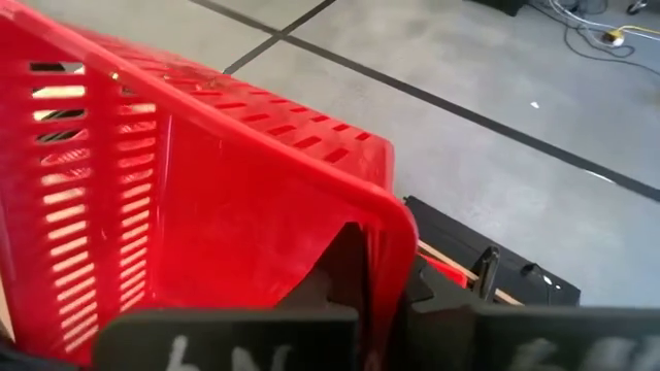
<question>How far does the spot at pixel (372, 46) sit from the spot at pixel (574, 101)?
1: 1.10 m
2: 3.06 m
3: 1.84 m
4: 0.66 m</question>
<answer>1</answer>
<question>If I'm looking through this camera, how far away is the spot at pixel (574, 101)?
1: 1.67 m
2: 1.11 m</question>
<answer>1</answer>
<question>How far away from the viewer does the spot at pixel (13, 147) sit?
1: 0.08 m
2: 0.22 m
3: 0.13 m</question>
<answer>3</answer>
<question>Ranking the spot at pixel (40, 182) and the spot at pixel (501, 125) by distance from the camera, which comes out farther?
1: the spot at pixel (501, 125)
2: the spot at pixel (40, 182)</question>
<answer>1</answer>
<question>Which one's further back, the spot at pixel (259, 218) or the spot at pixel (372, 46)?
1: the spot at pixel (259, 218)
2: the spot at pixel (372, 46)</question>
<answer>2</answer>
